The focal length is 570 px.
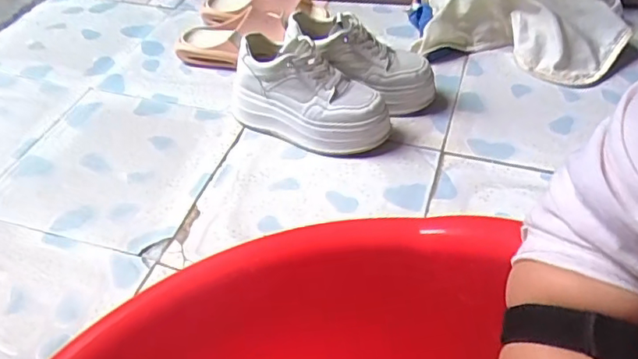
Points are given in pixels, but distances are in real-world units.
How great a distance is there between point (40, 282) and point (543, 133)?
728 mm

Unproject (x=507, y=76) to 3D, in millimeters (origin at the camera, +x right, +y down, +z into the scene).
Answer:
(322, -175, 969)

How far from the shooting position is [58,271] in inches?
27.18

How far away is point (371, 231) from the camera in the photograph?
1.472ft

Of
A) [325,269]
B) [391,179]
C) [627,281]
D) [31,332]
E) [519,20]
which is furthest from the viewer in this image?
[519,20]

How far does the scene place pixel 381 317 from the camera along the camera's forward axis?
47.4 cm

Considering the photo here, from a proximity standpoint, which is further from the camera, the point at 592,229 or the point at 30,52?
the point at 30,52

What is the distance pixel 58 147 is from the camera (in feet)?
2.833

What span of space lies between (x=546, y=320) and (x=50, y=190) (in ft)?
2.333

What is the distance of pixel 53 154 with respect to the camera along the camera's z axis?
844 millimetres

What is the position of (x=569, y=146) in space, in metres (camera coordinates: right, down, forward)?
(0.372, -0.049, 0.841)

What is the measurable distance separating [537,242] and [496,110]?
65.2 cm

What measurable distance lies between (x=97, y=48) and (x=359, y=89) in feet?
1.800

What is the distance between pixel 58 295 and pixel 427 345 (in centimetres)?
44.0

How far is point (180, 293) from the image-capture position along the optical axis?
0.403 m

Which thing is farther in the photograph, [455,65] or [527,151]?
[455,65]

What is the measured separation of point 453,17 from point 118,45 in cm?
62.1

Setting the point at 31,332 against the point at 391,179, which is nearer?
the point at 31,332

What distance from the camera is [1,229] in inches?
29.34

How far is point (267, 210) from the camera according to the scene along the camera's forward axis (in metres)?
0.759

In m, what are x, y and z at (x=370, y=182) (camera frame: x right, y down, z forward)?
(0.072, 0.004, 0.787)

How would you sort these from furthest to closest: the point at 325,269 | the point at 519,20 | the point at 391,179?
the point at 519,20
the point at 391,179
the point at 325,269

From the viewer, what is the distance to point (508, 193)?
76.8 centimetres
